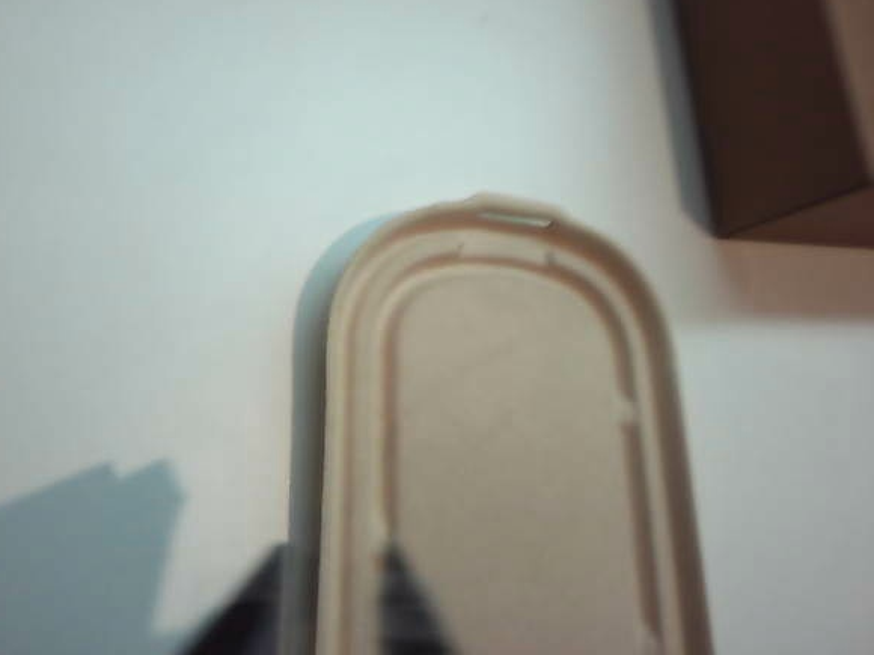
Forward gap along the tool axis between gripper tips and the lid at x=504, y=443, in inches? 4.1 in
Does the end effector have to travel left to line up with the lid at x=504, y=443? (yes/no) No
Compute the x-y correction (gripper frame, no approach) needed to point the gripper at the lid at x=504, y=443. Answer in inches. 1.6 in right, then 2.7 in down
